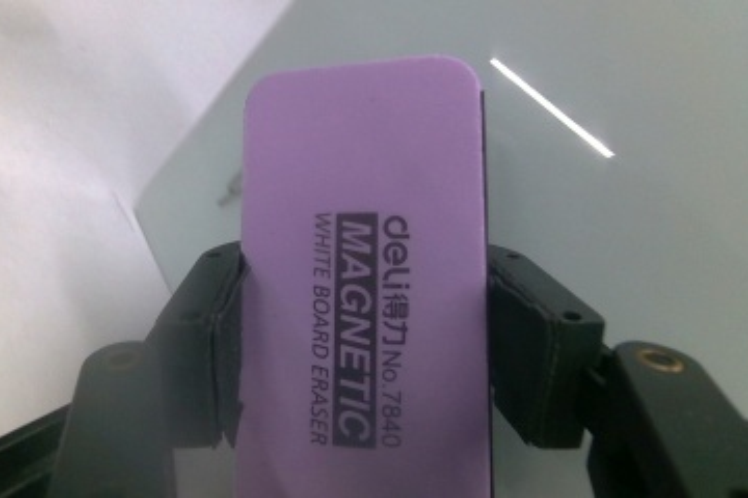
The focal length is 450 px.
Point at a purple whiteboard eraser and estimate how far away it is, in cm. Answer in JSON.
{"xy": [364, 426], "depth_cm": 7.6}
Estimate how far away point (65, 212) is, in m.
0.171
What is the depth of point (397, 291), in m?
0.079
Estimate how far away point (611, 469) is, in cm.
6.1
